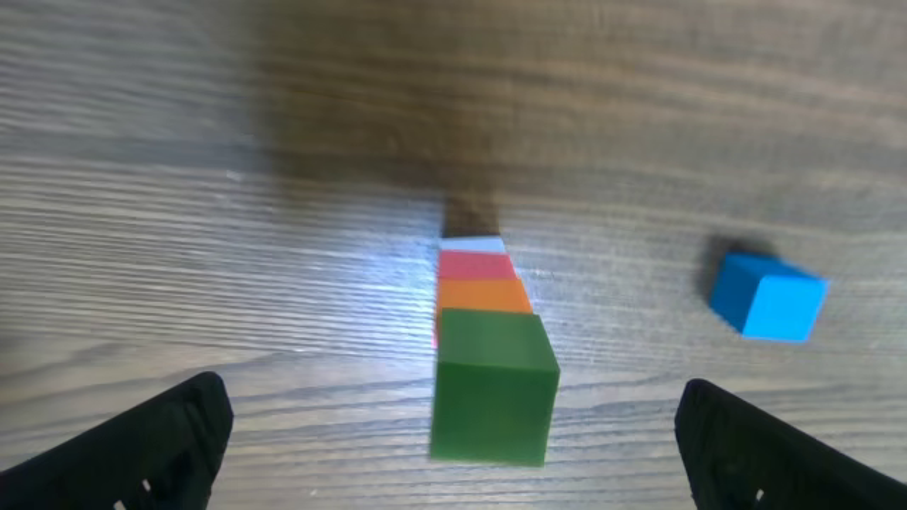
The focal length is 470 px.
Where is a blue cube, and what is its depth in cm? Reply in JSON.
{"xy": [767, 296], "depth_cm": 17.6}
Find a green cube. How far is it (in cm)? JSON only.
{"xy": [493, 386], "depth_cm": 9.7}
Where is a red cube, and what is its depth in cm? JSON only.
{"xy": [472, 265], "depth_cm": 15.6}
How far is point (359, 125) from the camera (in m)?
0.181
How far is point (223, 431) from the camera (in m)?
0.098
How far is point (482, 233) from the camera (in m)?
0.194
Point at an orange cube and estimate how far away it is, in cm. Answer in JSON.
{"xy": [482, 296], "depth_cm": 13.0}
